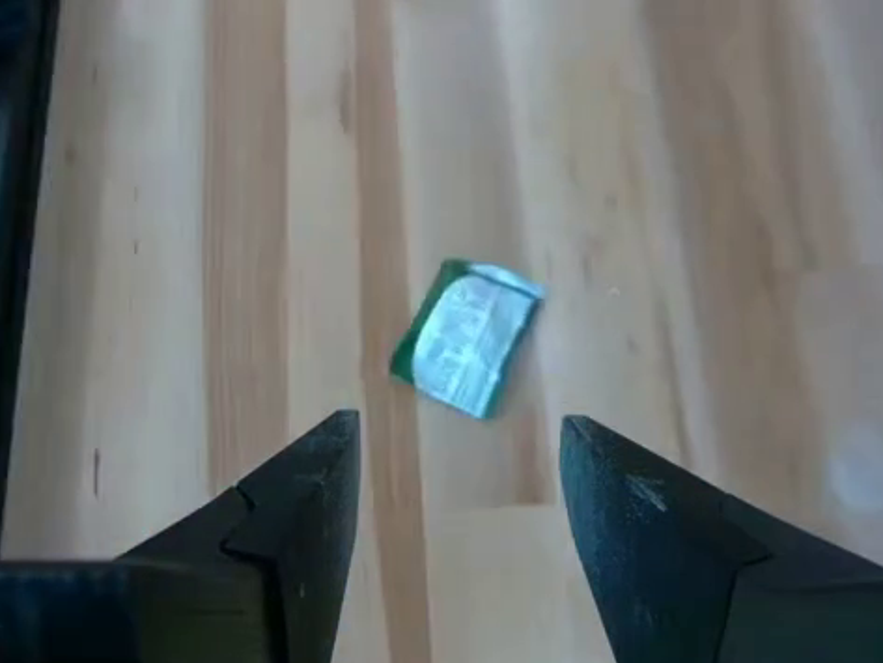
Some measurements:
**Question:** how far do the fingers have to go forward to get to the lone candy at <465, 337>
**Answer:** 10 cm.

